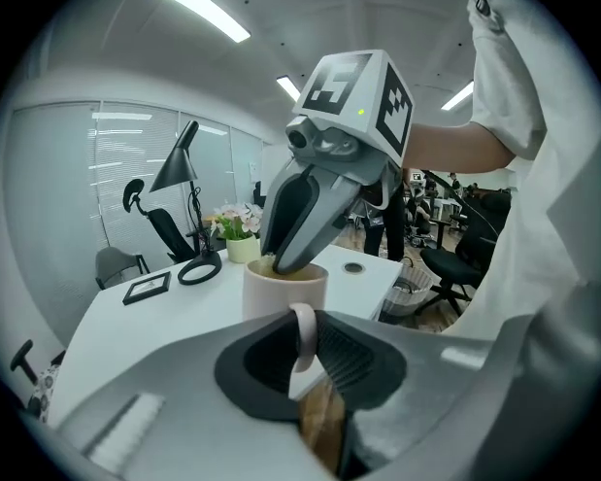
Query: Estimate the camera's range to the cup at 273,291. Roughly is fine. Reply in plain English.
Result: The cup at 273,291 is at a depth of 4 inches.
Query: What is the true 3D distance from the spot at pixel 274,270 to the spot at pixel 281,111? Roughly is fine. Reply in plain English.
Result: The spot at pixel 274,270 and the spot at pixel 281,111 sit about 168 inches from each other.
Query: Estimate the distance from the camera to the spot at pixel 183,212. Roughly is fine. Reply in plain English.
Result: The photo places the spot at pixel 183,212 at a depth of 69 inches.
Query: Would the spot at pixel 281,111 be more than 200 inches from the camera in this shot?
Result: no
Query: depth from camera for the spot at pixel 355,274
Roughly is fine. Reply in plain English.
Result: Measured from the camera, the spot at pixel 355,274 is 14 inches away.
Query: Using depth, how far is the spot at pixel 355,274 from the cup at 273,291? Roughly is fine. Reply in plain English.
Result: The distance from the spot at pixel 355,274 to the cup at 273,291 is 12 inches.
